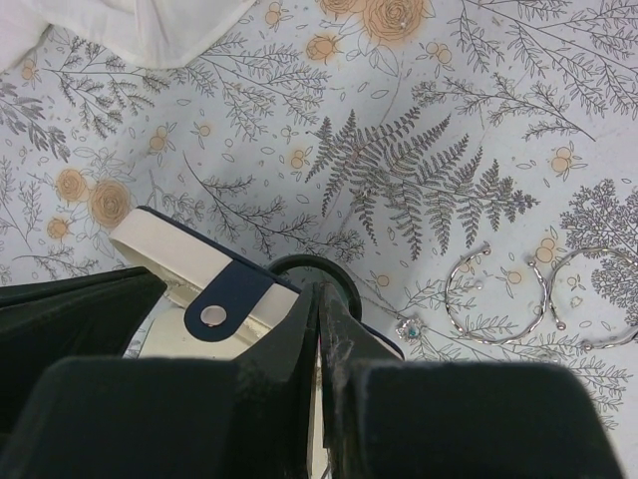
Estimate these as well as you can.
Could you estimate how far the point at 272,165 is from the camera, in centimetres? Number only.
29
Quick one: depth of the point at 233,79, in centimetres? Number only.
29
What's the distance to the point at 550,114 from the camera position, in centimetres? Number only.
25
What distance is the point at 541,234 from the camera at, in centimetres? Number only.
26
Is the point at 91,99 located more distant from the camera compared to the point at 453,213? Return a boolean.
true
